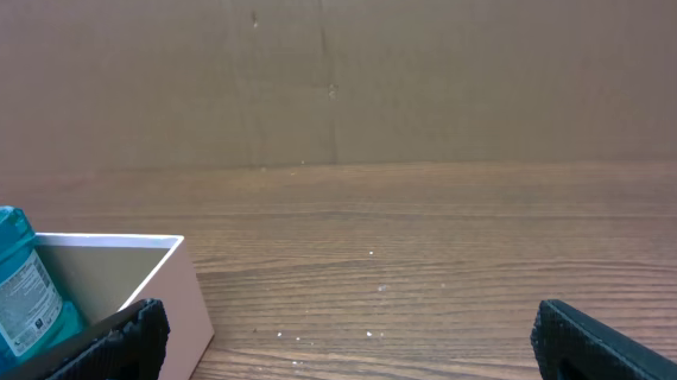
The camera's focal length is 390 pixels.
Prompt: Please determine how far apart the spot at column 493, row 122 and the spot at column 393, row 213 are. [mm]
Response: About 222mm apart.

Prompt: Report the point-to-point distance between the spot at column 491, row 311 and the spot at column 676, row 334. [mm]
Response: The distance is about 135mm.

Prompt: How far away does the spot at column 491, row 311 sit from the point where this was shot (mm)?
Response: About 333mm from the camera.

Prompt: Distance of the spot at column 532, row 268 from the lens (mm)?
Response: The camera is 375mm from the spot at column 532, row 268.

Prompt: The spot at column 64, row 147 is how far from the spot at column 532, row 268 (mm)?
Response: Around 771mm.

Prompt: From this vantage point, how far off is the spot at column 393, row 213 (mm)?
Response: The camera is 491mm from the spot at column 393, row 213.

Prompt: Tell me which of the spot at column 64, row 147 and the spot at column 676, row 334 is more distant from the lens.
Response: The spot at column 64, row 147.

